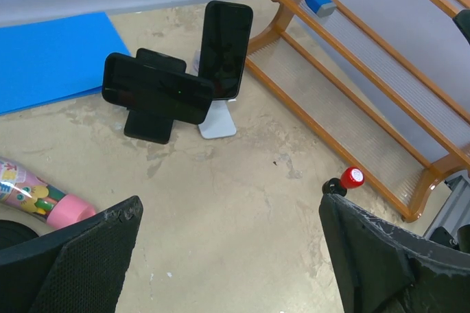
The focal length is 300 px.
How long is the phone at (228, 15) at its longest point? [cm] Approximately 14.7 cm.
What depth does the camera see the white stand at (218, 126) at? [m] 0.520 m.
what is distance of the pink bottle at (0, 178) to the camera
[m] About 0.323 m.
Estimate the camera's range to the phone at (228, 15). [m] It's about 0.421 m away.
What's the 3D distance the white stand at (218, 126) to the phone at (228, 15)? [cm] roughly 18.2 cm
